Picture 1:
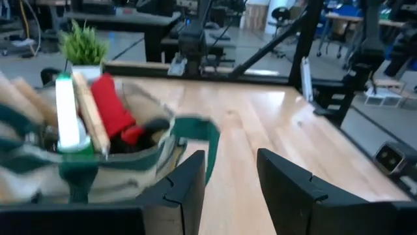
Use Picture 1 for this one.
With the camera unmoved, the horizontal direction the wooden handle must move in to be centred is right.
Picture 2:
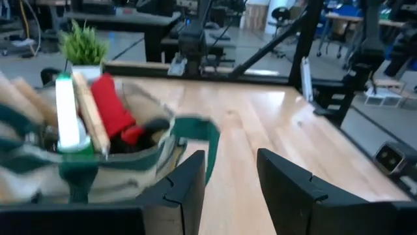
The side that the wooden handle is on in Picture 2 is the left.
